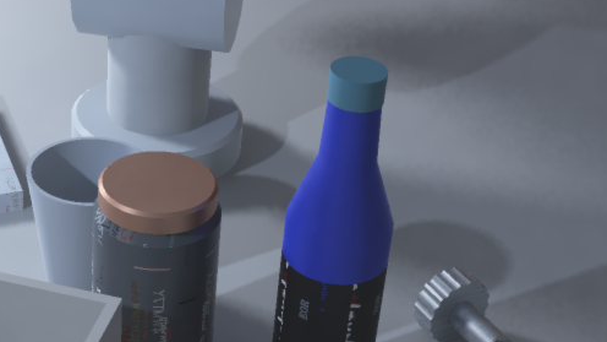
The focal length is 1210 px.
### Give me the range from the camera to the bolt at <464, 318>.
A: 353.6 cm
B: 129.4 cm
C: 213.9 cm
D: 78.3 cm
D: 78.3 cm

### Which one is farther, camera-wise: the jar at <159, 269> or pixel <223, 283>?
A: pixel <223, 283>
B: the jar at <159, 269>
A: pixel <223, 283>

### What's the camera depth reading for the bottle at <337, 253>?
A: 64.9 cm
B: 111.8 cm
A: 64.9 cm

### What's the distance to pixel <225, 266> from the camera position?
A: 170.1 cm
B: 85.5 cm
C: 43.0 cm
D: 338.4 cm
B: 85.5 cm

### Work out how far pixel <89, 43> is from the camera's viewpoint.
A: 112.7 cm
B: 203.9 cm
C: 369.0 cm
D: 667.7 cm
A: 112.7 cm

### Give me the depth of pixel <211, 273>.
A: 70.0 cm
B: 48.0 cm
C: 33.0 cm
A: 70.0 cm

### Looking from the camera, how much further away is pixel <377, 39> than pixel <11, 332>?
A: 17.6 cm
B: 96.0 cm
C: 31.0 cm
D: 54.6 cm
D: 54.6 cm

